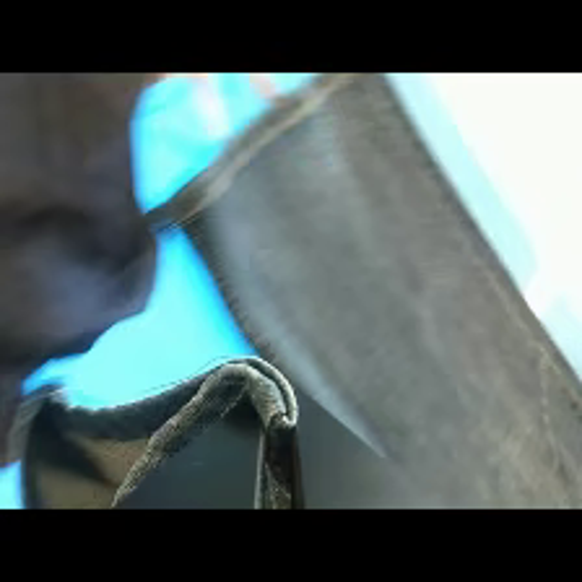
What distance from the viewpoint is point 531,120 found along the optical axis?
0.644 metres

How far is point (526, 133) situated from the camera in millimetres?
638

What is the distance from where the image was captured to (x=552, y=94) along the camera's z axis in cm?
66.7

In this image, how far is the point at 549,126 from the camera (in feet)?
2.162

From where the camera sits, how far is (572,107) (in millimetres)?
683

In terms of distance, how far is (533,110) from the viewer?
0.649m

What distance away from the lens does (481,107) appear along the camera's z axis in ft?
1.996

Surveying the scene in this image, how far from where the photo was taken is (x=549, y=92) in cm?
66.5

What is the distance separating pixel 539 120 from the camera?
65.1 cm
